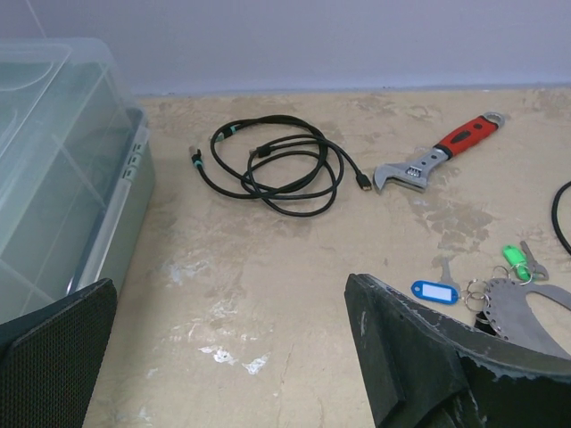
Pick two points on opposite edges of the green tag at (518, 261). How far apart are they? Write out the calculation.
Real size: about 4.2 cm
Edge pixels: (507, 245), (529, 277)
Size in the image = sqrt((529 - 507)^2 + (277 - 245)^2) = 39 px
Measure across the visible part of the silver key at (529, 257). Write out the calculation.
Real size: about 4.9 cm
Edge pixels: (520, 241), (543, 279)
Size in the image = sqrt((543 - 520)^2 + (279 - 241)^2) = 44 px
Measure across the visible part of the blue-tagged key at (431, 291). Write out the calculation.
Real size: about 4.9 cm
Edge pixels: (411, 287), (457, 296)
Size in the image = sqrt((457 - 411)^2 + (296 - 287)^2) = 47 px
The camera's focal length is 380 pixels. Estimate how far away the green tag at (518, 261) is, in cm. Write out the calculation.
Distance = focal length * real size / size in the image = 380 * 4.2 / 39 = 40.9 cm
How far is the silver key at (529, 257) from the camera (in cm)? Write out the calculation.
Distance = focal length * real size / size in the image = 380 * 4.9 / 44 = 42.3 cm
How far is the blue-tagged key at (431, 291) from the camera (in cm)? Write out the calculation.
Distance = focal length * real size / size in the image = 380 * 4.9 / 47 = 39.6 cm
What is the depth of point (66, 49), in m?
0.373
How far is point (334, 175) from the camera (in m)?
0.540
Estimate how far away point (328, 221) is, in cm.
49.3
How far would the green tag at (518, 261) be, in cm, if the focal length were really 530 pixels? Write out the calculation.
Distance = focal length * real size / size in the image = 530 * 4.2 / 39 = 57.1 cm
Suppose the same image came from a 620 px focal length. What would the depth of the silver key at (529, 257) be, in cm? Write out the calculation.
Distance = focal length * real size / size in the image = 620 * 4.9 / 44 = 69.0 cm
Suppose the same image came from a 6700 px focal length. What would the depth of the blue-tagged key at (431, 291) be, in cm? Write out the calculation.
Distance = focal length * real size / size in the image = 6700 * 4.9 / 47 = 698.5 cm
